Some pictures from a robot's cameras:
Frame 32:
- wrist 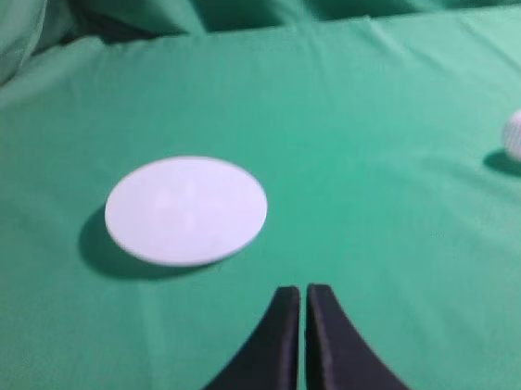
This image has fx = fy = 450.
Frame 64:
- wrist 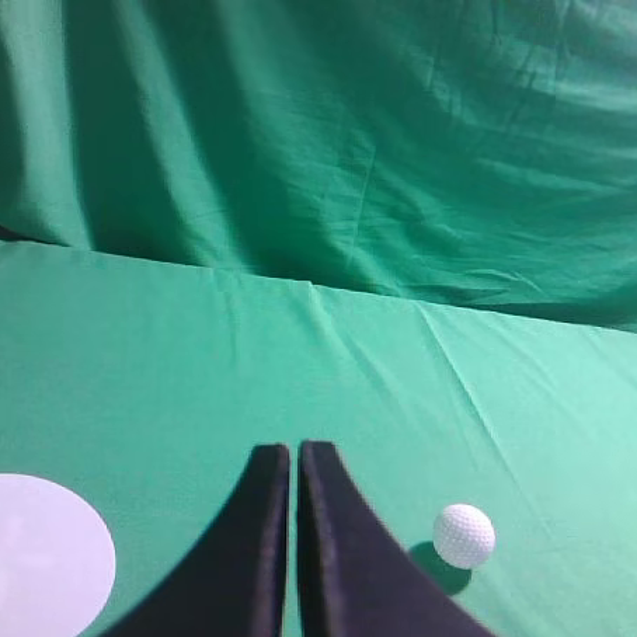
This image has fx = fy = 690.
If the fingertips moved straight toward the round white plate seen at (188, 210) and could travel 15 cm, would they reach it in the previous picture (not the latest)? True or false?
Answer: False.
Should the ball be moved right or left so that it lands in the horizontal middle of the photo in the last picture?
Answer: left
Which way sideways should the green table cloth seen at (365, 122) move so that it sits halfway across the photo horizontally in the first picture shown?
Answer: left
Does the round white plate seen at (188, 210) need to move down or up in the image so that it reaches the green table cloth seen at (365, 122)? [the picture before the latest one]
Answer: up
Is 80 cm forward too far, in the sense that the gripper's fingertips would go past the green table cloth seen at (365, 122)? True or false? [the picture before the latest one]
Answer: True.
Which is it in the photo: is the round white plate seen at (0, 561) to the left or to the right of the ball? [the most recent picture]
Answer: left
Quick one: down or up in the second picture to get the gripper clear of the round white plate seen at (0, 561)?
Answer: up
